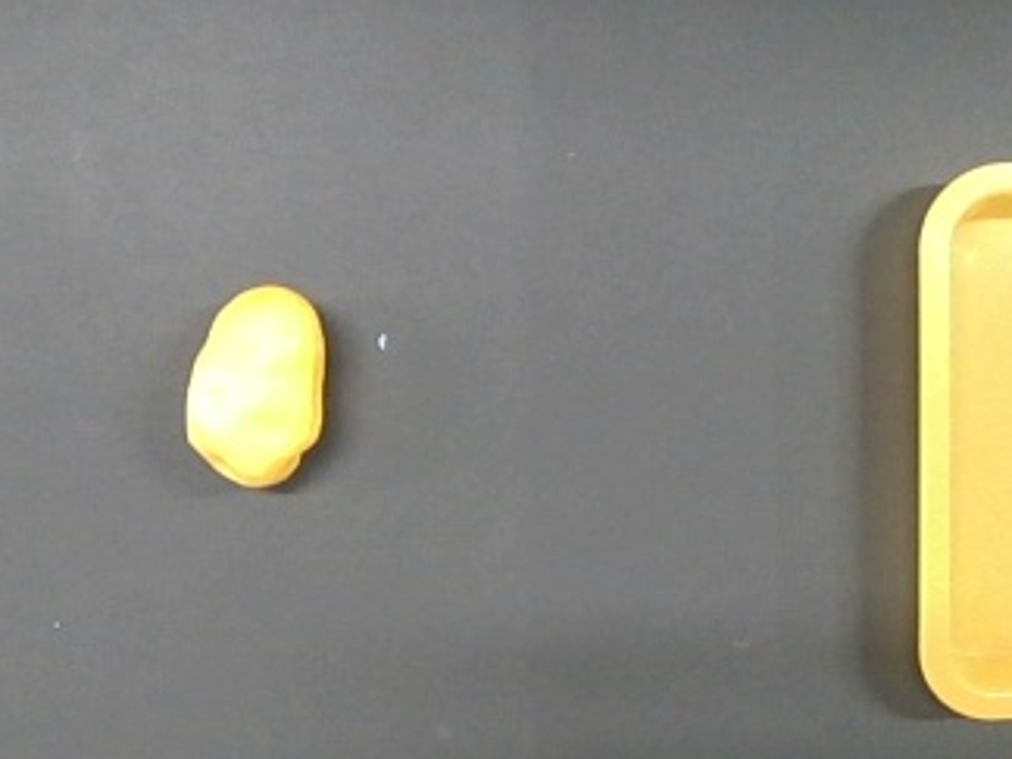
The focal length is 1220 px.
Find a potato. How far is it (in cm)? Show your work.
Pixel: (254, 385)
Edges: (257, 288), (257, 488)
Size in the image = 488 - 288 = 200 px
True size: about 9.2 cm
Distance = focal length * true size / size in the image = 1220 * 9.2 / 200 = 56.1 cm
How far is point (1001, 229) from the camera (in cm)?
57.1
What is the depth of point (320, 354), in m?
0.558
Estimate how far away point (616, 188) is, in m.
0.579
